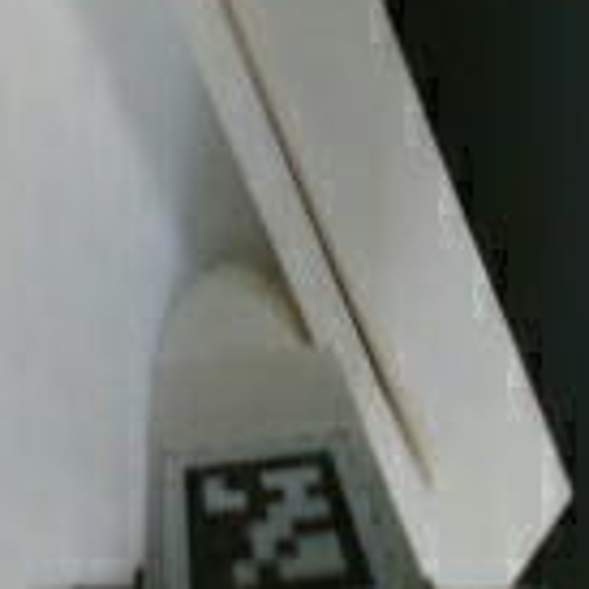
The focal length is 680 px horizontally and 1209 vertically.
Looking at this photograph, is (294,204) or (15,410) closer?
(294,204)

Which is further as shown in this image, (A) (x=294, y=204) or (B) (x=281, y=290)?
(B) (x=281, y=290)

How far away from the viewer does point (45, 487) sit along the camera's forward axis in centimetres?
14.3

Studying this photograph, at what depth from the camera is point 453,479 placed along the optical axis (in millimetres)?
132

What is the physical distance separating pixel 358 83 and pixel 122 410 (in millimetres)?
64

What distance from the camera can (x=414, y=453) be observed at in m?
0.129

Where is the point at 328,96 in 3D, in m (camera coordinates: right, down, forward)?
(0.006, -0.019, 0.118)

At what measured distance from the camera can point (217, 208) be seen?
0.142 metres

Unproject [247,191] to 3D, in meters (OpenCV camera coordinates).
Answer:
(-0.010, -0.012, 0.143)

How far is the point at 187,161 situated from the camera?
0.140 m

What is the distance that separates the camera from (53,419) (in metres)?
0.141

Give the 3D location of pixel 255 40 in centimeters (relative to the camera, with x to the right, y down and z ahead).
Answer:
(-0.7, -2.4, 11.5)

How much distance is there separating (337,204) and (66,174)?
0.056 meters

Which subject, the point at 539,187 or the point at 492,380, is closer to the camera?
the point at 492,380

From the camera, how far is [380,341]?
12.6 cm

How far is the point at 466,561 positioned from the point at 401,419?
0.021 m

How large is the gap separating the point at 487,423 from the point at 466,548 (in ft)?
0.047

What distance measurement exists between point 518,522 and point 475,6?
0.061 meters

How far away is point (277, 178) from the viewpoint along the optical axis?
0.386 ft

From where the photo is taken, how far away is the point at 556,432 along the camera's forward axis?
16.4cm

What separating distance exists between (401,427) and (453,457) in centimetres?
1.1
